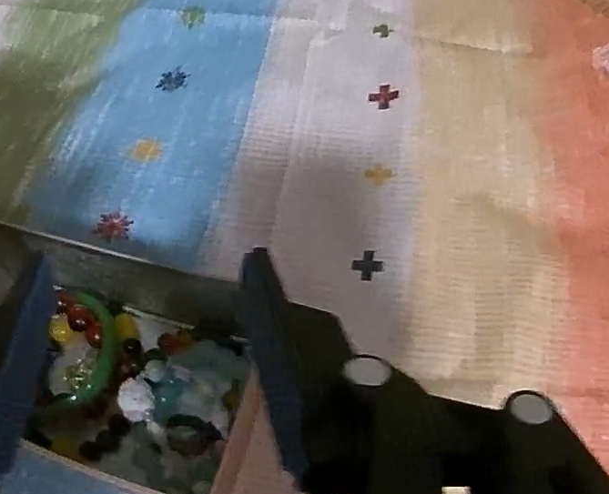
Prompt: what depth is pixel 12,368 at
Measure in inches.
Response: 3.1 inches

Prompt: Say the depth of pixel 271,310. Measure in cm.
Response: 10.4 centimeters

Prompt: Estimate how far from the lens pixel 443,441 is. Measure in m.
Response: 0.075 meters

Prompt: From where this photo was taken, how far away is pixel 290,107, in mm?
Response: 339 millimeters

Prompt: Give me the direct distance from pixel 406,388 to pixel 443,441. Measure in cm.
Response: 1.2 centimeters

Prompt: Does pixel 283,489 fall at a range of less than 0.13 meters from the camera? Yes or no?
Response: No

